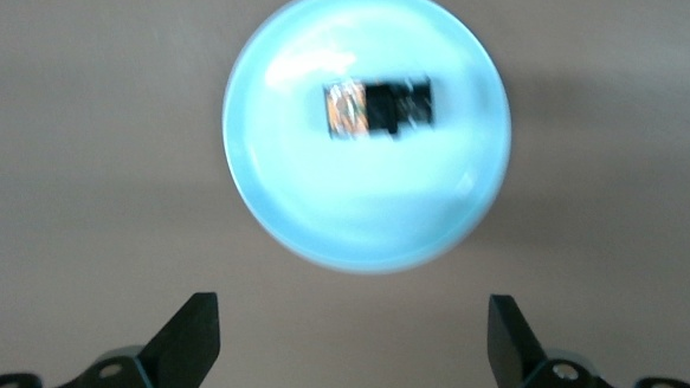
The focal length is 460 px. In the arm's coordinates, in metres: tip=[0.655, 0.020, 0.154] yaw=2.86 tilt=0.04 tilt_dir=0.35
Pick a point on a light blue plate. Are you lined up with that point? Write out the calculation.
Light blue plate: pixel (376, 201)
Where the gripper would land: (375, 211)
Gap right in the picture ≈ 0.001 m
Gap up in the picture ≈ 0.007 m
Picture right, in the arm's axes = (cos(yaw), sin(yaw)) = (cos(2.86), sin(2.86)) = (-0.961, 0.278)
Picture up, in the arm's axes = (-sin(yaw), cos(yaw)) = (-0.278, -0.961)
Move = gap right × picture right + gap up × picture up = 0.001 × (-0.961, 0.278) + 0.007 × (-0.278, -0.961) = (-0.003, -0.006) m
Goal = tip + move = (0.655, 0.020) + (-0.003, -0.006) = (0.652, 0.014) m
Distance to move = √((-0.003)² + (-0.006)²) = 0.007 m
Lined up (within 0.02 m)? 0.007 < 0.02, so yes
